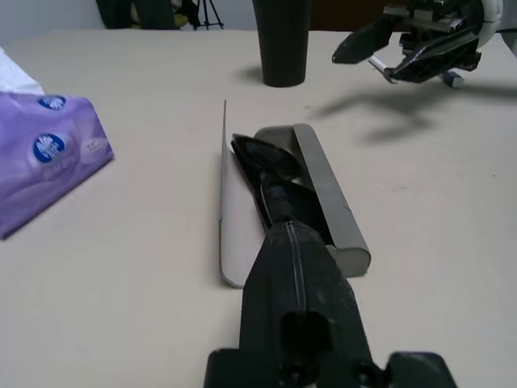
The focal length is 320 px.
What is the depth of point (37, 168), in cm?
23.8
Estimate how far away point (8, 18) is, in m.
1.254
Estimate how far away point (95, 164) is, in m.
0.290
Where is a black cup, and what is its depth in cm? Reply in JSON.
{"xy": [283, 19], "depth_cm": 37.6}
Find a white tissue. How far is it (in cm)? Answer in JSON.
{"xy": [14, 80], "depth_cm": 26.5}
